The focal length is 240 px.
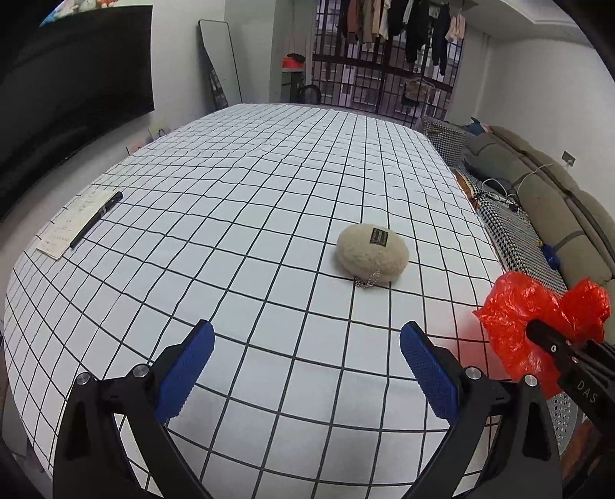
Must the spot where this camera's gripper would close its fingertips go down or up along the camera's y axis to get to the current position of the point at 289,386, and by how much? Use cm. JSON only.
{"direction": "down", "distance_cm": 6.4}

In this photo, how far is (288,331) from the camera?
19.3 centimetres

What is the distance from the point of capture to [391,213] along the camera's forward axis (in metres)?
0.330

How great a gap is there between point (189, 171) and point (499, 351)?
19.91 inches

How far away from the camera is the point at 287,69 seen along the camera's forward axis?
2253 mm

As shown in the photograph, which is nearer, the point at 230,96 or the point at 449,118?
the point at 230,96

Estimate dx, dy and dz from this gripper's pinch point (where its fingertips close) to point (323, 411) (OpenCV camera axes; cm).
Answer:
(1.2, 8.0, 1.7)

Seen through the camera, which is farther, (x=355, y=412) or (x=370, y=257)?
(x=370, y=257)

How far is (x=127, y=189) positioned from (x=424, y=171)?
639 mm

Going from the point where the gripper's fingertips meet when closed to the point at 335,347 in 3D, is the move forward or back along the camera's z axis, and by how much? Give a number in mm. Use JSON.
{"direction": "forward", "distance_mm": 55}

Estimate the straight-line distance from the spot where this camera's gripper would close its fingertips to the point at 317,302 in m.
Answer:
0.086

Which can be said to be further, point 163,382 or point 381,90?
point 381,90

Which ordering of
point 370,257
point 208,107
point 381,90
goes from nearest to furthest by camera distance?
point 370,257, point 208,107, point 381,90

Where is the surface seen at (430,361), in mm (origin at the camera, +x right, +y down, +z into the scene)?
(49, 42, 79)

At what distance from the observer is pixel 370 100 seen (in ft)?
10.196

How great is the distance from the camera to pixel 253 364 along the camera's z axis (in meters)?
0.169

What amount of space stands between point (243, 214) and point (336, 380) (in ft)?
0.747

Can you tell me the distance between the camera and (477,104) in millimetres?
2378

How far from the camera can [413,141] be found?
665 millimetres

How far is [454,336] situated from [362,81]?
4.014 metres

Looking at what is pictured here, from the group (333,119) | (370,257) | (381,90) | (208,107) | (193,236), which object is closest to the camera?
(370,257)

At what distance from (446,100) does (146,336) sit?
432.5 cm

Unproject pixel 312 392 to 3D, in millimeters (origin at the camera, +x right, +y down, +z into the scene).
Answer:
(3, 103, 157)

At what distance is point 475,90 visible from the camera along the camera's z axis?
222.1 centimetres

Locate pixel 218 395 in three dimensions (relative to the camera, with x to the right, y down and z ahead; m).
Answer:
(-0.068, 0.106, 0.147)

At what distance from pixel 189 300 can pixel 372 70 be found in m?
4.053

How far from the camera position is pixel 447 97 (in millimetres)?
2637
